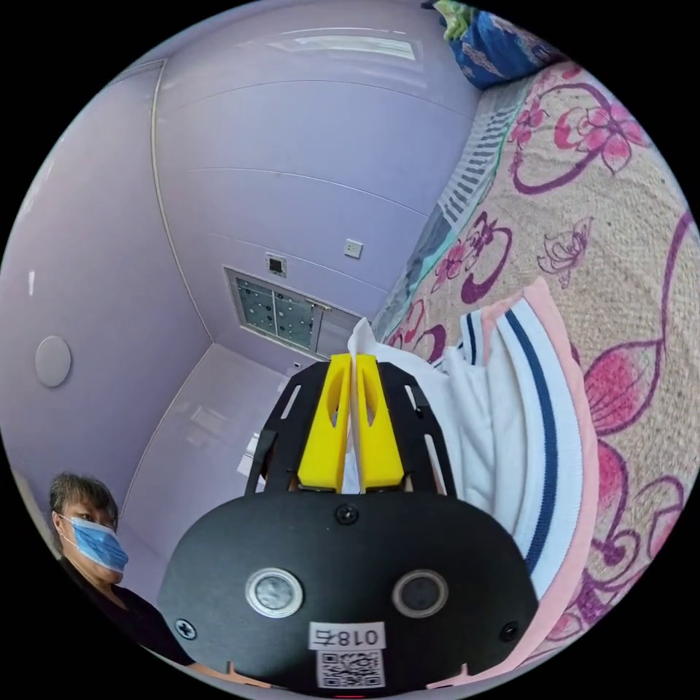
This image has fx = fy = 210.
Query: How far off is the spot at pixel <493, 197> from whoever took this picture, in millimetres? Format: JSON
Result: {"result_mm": 273}
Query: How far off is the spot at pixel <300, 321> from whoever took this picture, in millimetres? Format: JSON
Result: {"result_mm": 2064}
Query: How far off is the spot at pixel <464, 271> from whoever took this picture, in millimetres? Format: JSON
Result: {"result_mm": 332}
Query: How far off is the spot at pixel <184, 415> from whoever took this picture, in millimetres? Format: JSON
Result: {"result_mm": 2574}
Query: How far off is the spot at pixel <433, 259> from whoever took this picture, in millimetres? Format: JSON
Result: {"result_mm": 579}
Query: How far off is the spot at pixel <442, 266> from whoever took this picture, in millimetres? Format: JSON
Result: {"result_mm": 474}
